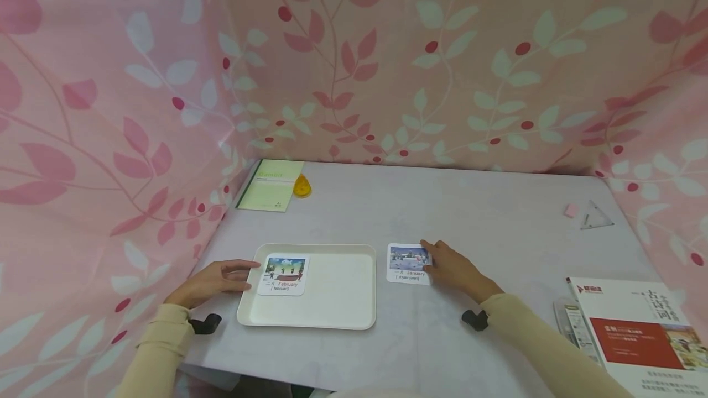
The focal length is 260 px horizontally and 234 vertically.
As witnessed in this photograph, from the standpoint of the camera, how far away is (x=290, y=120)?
683 millimetres

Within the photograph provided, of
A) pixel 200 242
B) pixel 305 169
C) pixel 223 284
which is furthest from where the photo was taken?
pixel 305 169

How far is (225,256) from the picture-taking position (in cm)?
61.9

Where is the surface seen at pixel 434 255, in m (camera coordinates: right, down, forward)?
(0.164, 0.131, 0.542)

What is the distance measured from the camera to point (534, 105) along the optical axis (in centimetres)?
56.1

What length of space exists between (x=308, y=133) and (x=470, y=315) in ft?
1.973

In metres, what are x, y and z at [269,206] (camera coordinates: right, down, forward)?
(-0.236, 0.022, 0.701)

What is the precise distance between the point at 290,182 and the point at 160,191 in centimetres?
33.5

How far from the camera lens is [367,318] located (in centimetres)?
50.2

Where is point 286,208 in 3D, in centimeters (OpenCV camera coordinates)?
(-18.9, 2.6, 69.7)

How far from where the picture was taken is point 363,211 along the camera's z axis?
2.200 feet

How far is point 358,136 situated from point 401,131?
4.51 inches

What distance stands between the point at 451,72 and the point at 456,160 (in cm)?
27.8

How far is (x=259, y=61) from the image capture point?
0.549m

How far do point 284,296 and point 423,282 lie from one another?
29.7 cm

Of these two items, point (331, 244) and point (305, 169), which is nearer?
point (331, 244)

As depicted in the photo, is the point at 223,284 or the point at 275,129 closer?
the point at 223,284

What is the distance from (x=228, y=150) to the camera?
585mm

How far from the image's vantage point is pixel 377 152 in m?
0.750

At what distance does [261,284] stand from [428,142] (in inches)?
22.28

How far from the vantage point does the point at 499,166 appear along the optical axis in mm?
724

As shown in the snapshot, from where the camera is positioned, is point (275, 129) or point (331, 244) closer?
point (331, 244)

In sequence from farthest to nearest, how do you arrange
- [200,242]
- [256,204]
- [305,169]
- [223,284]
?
[305,169], [256,204], [200,242], [223,284]
